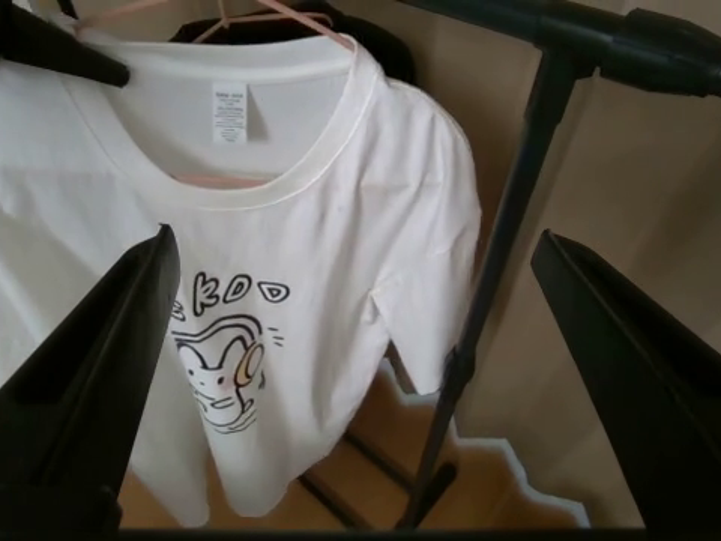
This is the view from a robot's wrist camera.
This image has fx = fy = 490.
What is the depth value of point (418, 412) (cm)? 135.8 cm.
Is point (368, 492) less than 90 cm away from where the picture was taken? No
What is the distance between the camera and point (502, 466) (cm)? Point (502, 466) sits about 128.8 cm away.
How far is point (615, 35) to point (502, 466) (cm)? The distance is about 122.0 cm.
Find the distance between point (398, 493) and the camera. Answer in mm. About 1231 mm.
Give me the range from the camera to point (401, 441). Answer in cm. I'd say 130.7 cm.
